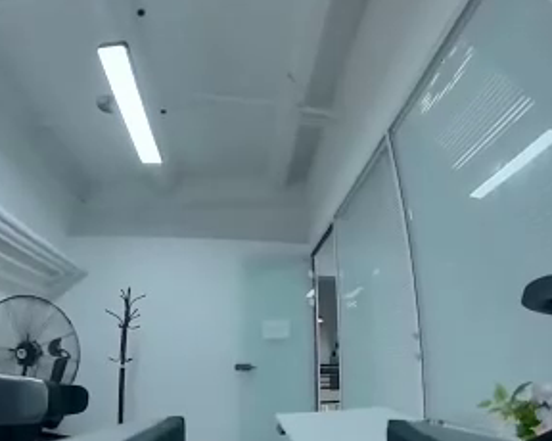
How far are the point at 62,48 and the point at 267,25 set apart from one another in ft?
5.615

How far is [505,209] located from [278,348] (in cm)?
255.8

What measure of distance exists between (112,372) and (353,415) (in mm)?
2611

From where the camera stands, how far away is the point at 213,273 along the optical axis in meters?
3.165

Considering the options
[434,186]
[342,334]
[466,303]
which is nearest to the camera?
[466,303]

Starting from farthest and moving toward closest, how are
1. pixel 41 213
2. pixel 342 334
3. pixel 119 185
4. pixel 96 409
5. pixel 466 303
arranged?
1. pixel 119 185
2. pixel 41 213
3. pixel 96 409
4. pixel 342 334
5. pixel 466 303

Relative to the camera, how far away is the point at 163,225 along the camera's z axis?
134.25 inches

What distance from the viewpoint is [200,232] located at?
340.2cm

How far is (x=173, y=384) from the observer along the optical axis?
2.545 metres

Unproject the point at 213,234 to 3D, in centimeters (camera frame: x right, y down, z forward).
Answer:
(-74.0, 15.9, 340.4)

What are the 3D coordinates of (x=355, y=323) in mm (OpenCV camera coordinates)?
(563, 708, 1887)

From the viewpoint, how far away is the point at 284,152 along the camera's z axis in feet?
10.663

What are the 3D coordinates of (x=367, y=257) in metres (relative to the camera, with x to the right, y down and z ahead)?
(0.601, 0.235, 1.839)

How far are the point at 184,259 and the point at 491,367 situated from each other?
3049mm

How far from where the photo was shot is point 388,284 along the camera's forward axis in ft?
4.990

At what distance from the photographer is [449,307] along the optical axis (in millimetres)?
999

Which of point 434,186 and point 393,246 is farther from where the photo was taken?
point 393,246

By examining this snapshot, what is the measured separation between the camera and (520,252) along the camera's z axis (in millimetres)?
707

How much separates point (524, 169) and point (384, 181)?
100.3 centimetres

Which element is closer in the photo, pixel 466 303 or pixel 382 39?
pixel 466 303

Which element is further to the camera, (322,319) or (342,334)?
(322,319)

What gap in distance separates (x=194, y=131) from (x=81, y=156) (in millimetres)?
1449

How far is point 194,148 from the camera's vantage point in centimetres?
335.0
